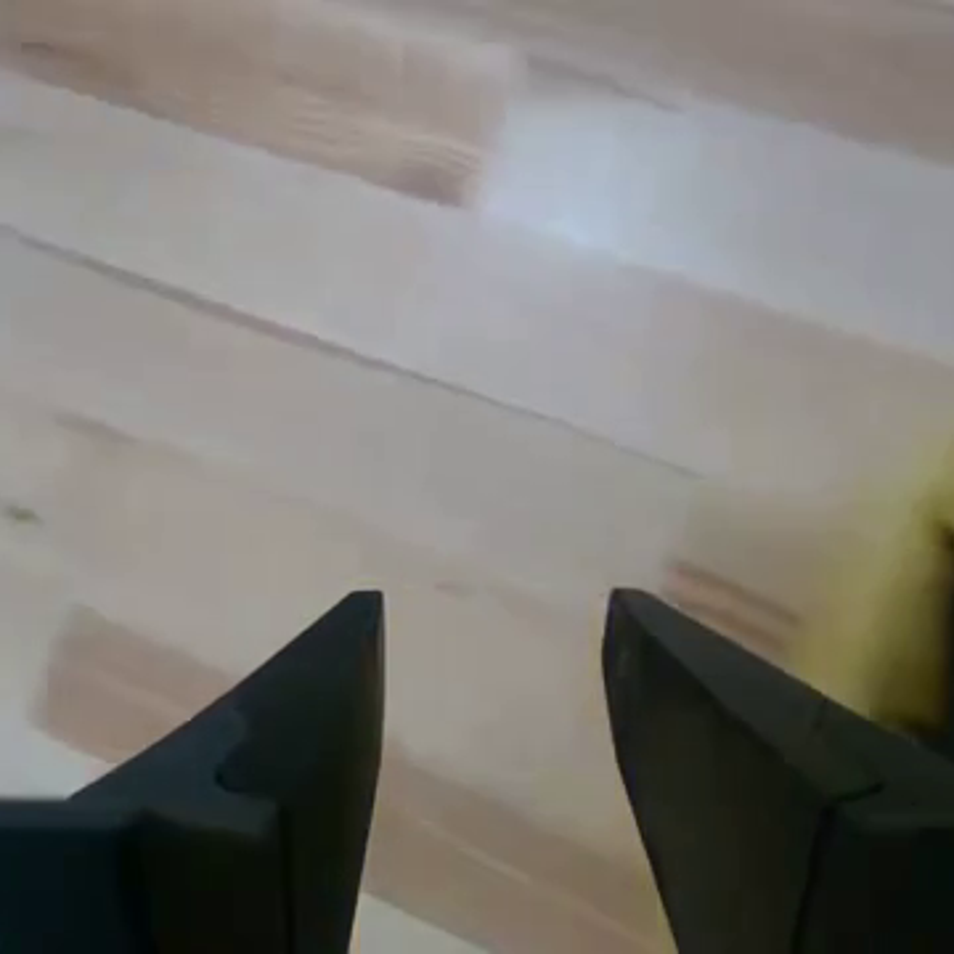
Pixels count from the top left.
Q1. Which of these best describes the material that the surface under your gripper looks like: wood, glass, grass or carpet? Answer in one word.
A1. Wood

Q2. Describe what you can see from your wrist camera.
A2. Two dark gripper fingers reach up from the bottom of the view, open and with nothing between them. Below is a pale wood-look surface with diagonal planks, some browner patches and a bright sheen near the top. At the right edge there is a blurry yellow and dark thing that is only partly in view.

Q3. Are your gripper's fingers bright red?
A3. No, they're black.

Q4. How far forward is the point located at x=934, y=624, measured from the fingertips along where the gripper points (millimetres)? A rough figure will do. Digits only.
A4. 80

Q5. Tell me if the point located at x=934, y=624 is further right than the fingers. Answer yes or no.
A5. yes

